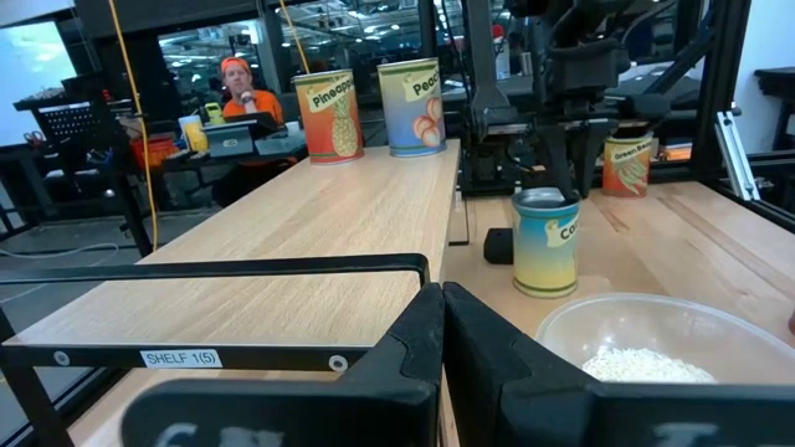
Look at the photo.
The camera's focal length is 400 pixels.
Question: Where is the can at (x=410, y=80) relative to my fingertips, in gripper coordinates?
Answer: left by 0.2 centimeters, then up by 5.7 centimeters, then forward by 34.8 centimeters

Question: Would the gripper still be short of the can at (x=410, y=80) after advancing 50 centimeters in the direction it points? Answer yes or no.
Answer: no

